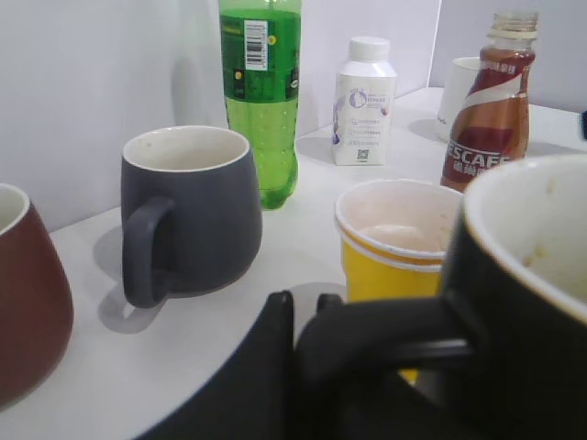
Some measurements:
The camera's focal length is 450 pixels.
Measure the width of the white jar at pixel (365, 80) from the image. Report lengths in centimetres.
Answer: approximately 5.6 cm
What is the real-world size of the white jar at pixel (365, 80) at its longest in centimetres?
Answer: approximately 12.4 cm
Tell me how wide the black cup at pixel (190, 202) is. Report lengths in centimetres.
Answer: approximately 8.5 cm
